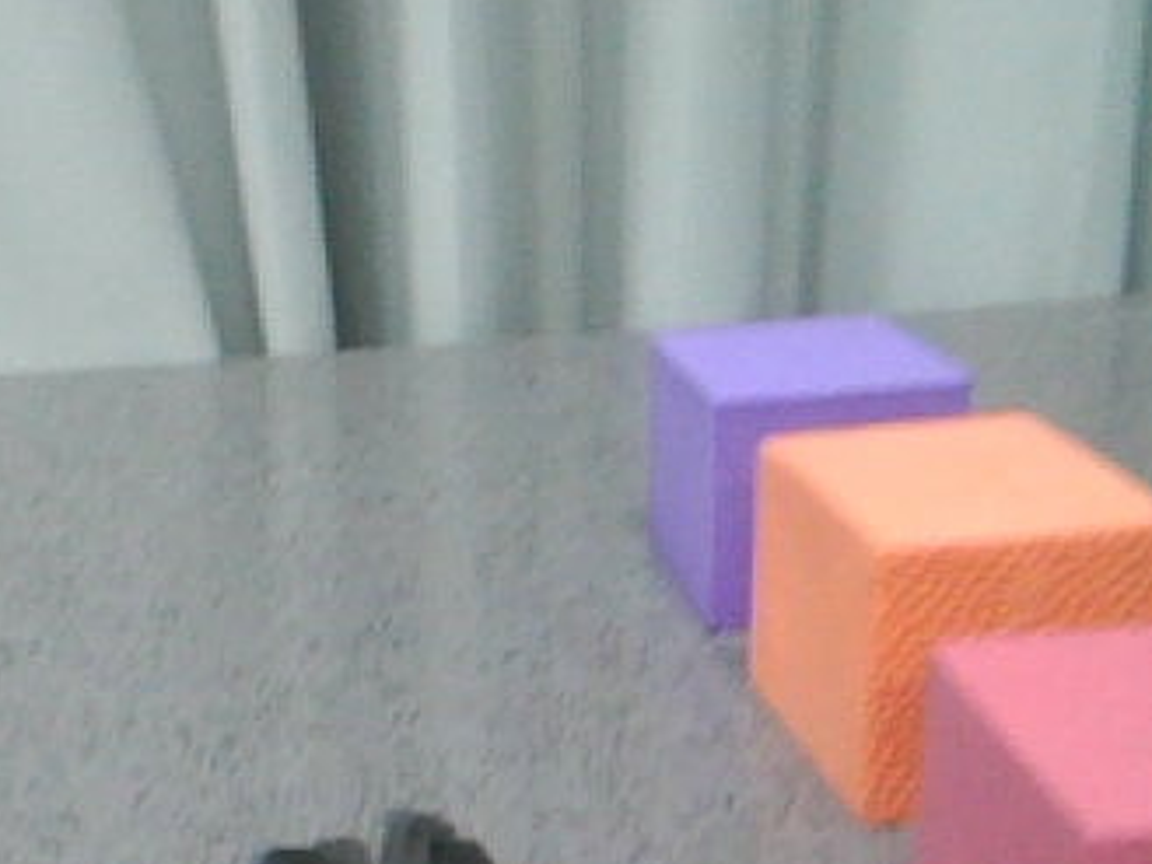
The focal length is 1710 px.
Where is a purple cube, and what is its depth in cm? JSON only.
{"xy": [740, 383], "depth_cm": 40.5}
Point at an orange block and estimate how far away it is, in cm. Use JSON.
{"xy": [912, 533], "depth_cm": 31.4}
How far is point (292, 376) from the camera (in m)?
0.633
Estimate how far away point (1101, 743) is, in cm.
24.1
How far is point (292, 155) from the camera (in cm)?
63.8
